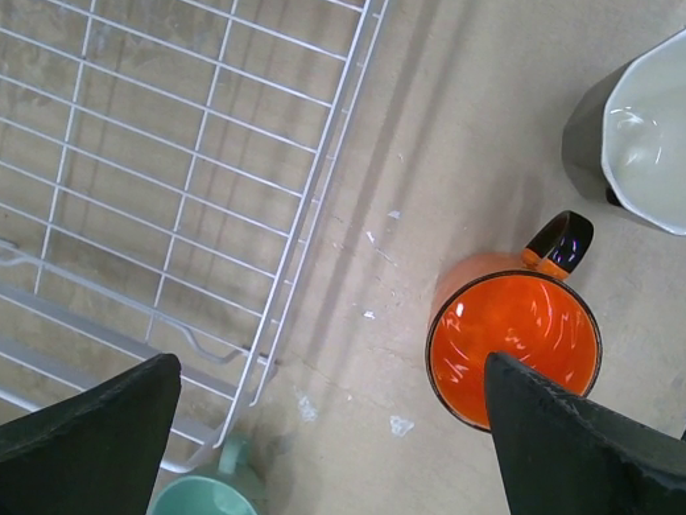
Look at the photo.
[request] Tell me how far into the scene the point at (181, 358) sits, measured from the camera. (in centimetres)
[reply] 39.0
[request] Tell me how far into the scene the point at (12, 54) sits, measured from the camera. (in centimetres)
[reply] 37.3
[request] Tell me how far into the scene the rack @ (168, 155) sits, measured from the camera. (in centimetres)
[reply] 36.5
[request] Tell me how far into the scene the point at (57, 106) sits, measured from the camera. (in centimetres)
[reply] 37.4
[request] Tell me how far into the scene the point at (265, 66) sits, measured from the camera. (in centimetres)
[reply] 34.2
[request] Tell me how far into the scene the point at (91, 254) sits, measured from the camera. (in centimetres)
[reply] 38.8
